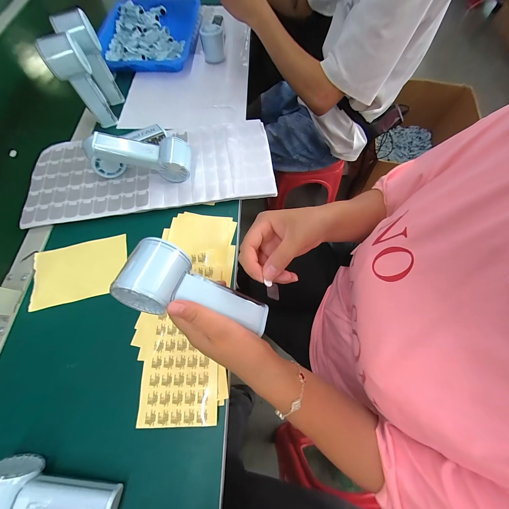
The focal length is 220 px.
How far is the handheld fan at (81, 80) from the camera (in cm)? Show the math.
Opposite edges: (49, 35), (109, 126)
Physical span ~ 22.1 cm
Span in the image = sqrt((109 - 49)**2 + (126 - 35)**2) = 109 px
Depth = focal length * physical span / span in the image = 220 * 22.1 / 109 = 44.6 cm
